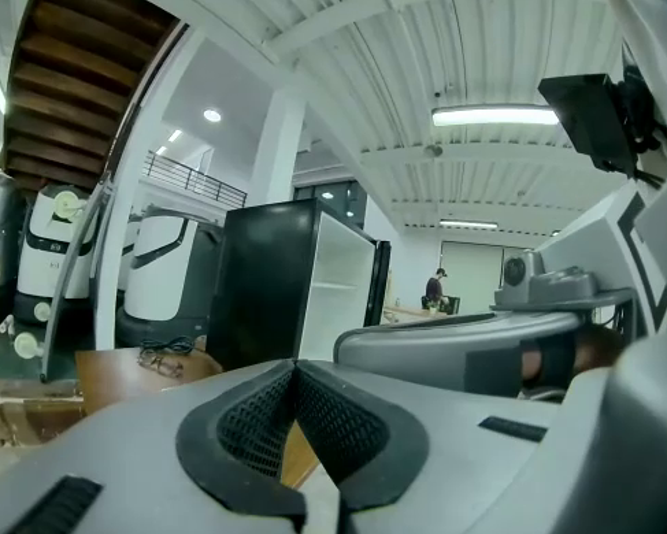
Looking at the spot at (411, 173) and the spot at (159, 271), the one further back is the spot at (411, 173).
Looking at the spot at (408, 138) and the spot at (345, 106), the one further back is the spot at (408, 138).
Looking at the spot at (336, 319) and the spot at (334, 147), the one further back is the spot at (334, 147).
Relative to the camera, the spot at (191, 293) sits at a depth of 1.51 m.
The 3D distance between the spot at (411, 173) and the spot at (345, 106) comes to 2.14 m.
